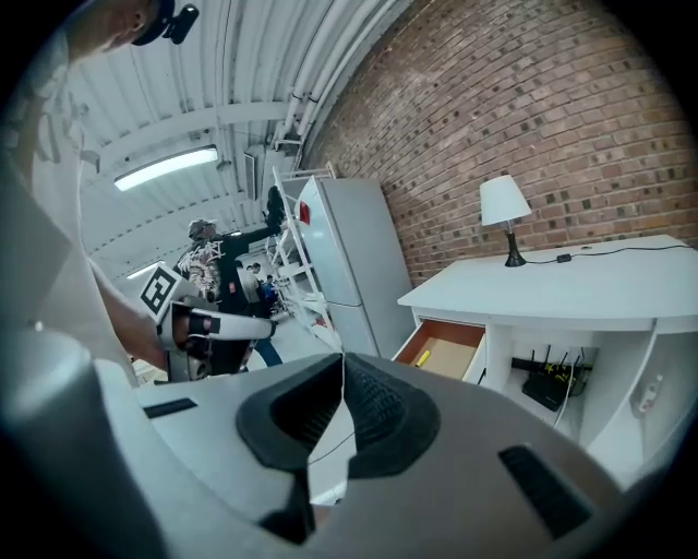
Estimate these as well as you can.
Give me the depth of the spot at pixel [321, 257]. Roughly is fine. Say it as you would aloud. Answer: one hundred nineteen centimetres
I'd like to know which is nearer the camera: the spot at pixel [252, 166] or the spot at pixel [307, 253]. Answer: the spot at pixel [307, 253]
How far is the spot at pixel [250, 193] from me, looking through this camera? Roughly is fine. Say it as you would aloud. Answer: two hundred sixty-two centimetres
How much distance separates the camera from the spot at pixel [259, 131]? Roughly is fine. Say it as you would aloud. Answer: one hundred sixty centimetres
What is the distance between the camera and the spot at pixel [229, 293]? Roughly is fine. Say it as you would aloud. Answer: one hundred three centimetres
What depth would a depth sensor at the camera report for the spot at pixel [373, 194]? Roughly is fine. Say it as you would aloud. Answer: one hundred fifteen centimetres
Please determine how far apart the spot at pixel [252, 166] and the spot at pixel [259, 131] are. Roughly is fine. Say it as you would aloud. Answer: forty-nine centimetres
